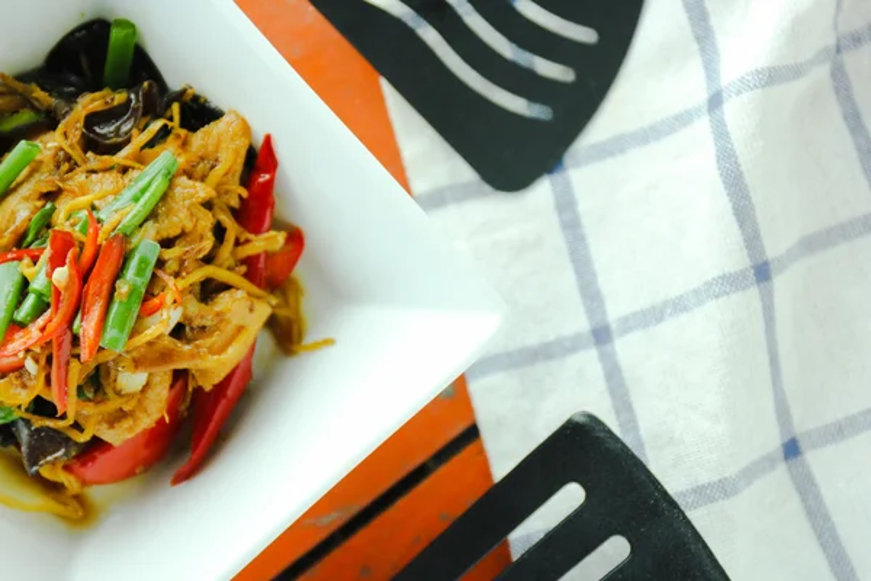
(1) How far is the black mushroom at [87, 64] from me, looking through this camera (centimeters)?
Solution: 44.7 centimeters
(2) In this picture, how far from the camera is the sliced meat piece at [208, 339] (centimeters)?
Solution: 43.1 centimeters
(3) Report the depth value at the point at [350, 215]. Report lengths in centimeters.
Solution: 42.6 centimeters
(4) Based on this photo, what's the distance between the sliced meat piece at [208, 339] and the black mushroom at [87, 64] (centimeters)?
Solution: 10.3 centimeters
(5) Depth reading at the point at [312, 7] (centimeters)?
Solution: 50.4 centimeters
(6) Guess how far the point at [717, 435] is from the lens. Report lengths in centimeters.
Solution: 51.0 centimeters
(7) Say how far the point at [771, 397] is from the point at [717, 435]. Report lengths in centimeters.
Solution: 3.0 centimeters
